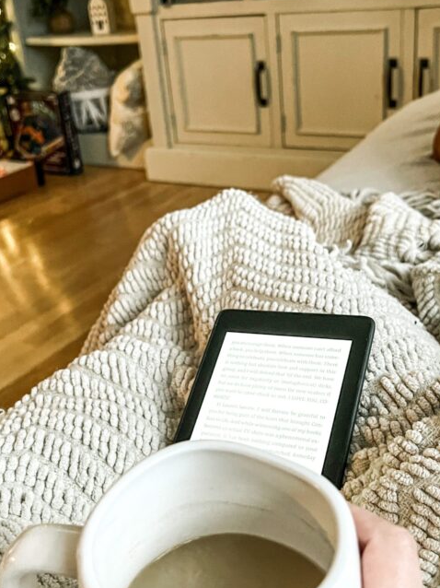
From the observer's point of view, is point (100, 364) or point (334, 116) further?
point (334, 116)

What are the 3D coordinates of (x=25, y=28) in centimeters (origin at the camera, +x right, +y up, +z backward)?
(-79, 107, -302)

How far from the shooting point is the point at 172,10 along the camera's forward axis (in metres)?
2.55

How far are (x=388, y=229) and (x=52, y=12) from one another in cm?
252

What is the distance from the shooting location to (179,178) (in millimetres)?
2750

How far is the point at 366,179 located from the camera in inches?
49.1

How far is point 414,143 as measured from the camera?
1.33 meters

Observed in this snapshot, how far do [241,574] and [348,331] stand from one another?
1.14 feet

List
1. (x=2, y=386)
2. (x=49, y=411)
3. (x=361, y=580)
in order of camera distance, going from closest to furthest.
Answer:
(x=361, y=580) → (x=49, y=411) → (x=2, y=386)

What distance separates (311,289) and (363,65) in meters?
1.73

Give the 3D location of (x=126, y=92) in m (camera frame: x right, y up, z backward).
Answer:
(-0.35, 0.76, -2.81)

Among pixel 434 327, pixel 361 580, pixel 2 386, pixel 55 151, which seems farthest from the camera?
pixel 55 151

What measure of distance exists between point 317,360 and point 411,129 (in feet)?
2.76

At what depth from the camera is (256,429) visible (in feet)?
2.05

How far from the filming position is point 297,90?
244cm

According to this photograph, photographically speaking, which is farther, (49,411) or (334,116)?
(334,116)

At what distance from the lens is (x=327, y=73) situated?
2.36 m

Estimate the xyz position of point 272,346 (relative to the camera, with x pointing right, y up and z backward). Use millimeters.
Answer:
(49, -48, -687)

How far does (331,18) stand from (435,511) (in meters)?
2.05

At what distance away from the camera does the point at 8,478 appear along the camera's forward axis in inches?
22.7

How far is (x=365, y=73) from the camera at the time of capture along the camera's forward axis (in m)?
2.29

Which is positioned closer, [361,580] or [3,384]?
[361,580]

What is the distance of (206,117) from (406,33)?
2.52 ft
